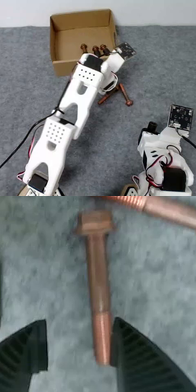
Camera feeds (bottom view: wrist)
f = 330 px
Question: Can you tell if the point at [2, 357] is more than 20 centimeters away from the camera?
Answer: No

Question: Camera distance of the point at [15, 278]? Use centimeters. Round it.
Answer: 17 centimeters

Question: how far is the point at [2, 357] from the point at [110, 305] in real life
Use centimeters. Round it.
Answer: 7 centimeters

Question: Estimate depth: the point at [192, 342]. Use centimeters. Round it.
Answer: 17 centimeters

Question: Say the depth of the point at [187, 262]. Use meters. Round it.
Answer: 0.16 meters

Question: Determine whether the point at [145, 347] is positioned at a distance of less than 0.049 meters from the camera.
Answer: No

